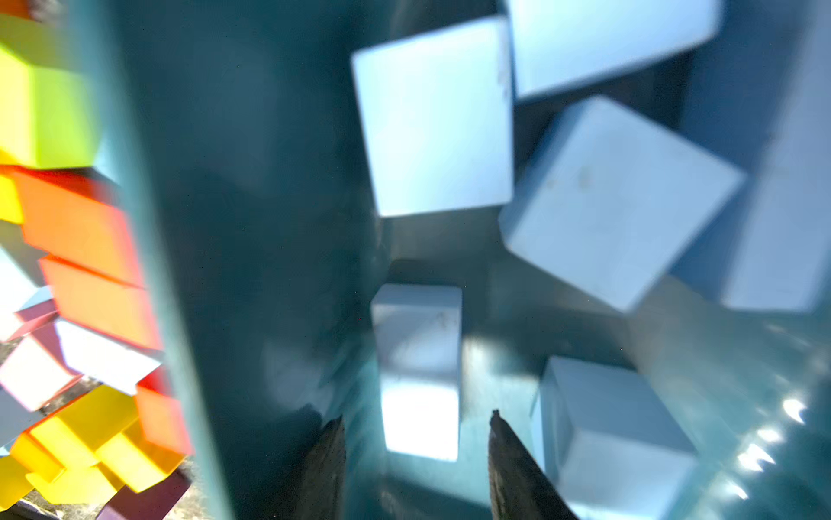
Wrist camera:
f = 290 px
Is the blue block small enough across to fit a 10 mm opening? Write 1 for yes and 0 for no.
0
Longest side of the blue block — how long? No need to be exact.
61 mm
